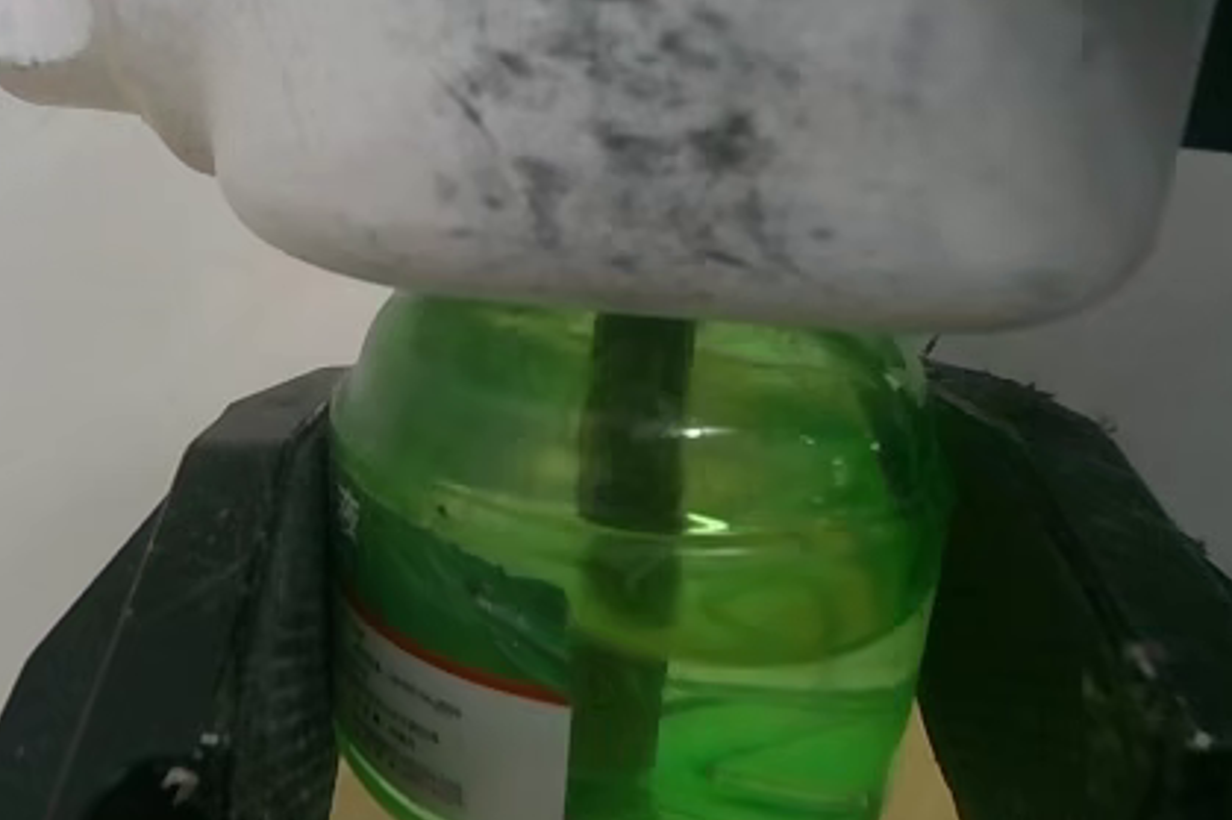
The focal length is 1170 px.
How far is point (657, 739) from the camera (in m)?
0.07
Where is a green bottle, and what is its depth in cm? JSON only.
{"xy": [636, 574], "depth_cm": 6.6}
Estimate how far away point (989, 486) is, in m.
0.07
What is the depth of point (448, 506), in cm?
6.8
